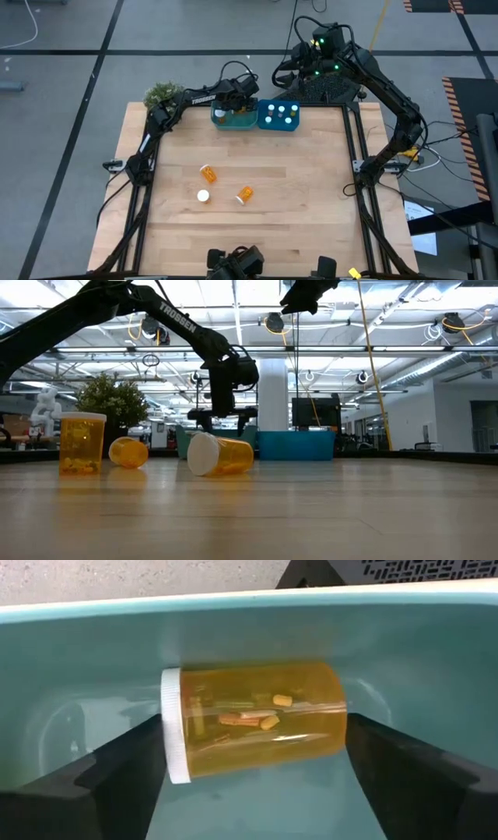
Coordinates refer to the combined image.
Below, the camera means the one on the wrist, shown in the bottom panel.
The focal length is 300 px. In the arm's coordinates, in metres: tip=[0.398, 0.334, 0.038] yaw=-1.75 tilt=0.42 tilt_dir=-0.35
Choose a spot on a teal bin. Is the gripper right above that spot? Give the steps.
Teal bin: at (210, 609)
Going straight down, the gripper lands at: (258, 728)
Gap right in the image ≈ -0.018 m
Gap up in the image ≈ 0.031 m
Image right, in the arm's axes = (cos(yaw), sin(yaw)) = (cos(-1.75), sin(-1.75)) = (-0.178, -0.984)
Image up, in the arm's axes = (-sin(yaw), cos(yaw)) = (0.984, -0.178)
Move = gap right * image right + gap up * image up = -0.018 * (-0.178, -0.984) + 0.031 * (0.984, -0.178) = (0.034, 0.012) m
New position = tip + move = (0.398, 0.334) + (0.034, 0.012) = (0.432, 0.346) m
Length of the move = sqrt(0.034^2 + 0.012^2) = 0.036 m
Lined up (within 0.02 m)? 0.036 >= 0.02, so no
